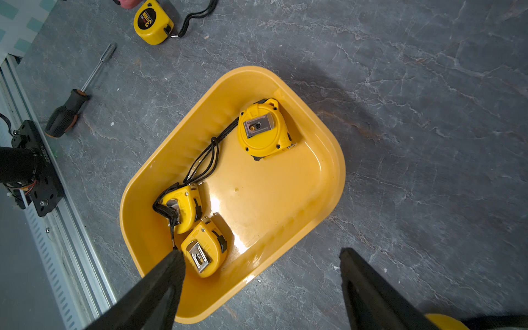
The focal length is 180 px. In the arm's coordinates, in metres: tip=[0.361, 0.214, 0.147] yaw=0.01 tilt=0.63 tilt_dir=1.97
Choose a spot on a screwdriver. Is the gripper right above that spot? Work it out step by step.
Screwdriver: pixel (74, 106)
Where the gripper would land: (290, 219)
Gap right in the picture ≈ -0.390 m
Gap up in the picture ≈ 0.167 m
Picture right, in the arm's axes = (cos(yaw), sin(yaw)) = (cos(0.01), sin(0.01)) = (1.000, 0.010)
Picture up, in the arm's axes = (-sin(yaw), cos(yaw)) = (-0.010, 1.000)
Move = gap right · picture right + gap up · picture up = -0.390 · (1.000, 0.010) + 0.167 · (-0.010, 1.000) = (-0.392, 0.163) m
New position = tip + move = (0.361, 0.214) + (-0.392, 0.163) = (-0.031, 0.377) m
Length of the move = √((-0.392)² + 0.163²) = 0.425 m
Lined up (within 0.02 m)? 0.425 ≥ 0.02, so no
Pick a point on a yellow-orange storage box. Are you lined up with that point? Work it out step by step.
Yellow-orange storage box: pixel (271, 194)
Where the gripper would land: (290, 219)
Gap right in the picture ≈ -0.025 m
Gap up in the picture ≈ 0.026 m
Picture right, in the arm's axes = (cos(yaw), sin(yaw)) = (cos(0.01), sin(0.01)) = (1.000, 0.010)
Picture up, in the arm's axes = (-sin(yaw), cos(yaw)) = (-0.010, 1.000)
Move = gap right · picture right + gap up · picture up = -0.025 · (1.000, 0.010) + 0.026 · (-0.010, 1.000) = (-0.025, 0.026) m
New position = tip + move = (0.361, 0.214) + (-0.025, 0.026) = (0.336, 0.240) m
Length of the move = √((-0.025)² + 0.026²) = 0.036 m
Lined up (within 0.02 m)? 0.036 ≥ 0.02, so no
